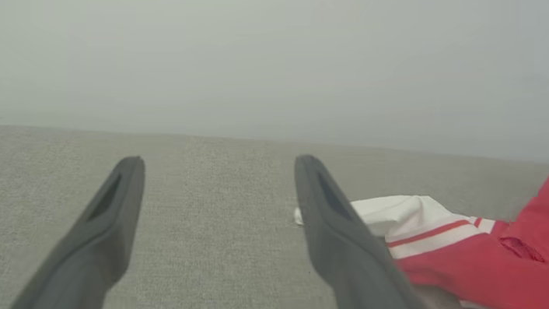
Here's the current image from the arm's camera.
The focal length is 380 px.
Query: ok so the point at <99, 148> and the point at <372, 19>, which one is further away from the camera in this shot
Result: The point at <372, 19>
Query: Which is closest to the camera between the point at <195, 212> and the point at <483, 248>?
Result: The point at <483, 248>
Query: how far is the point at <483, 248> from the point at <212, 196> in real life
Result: 0.201 meters
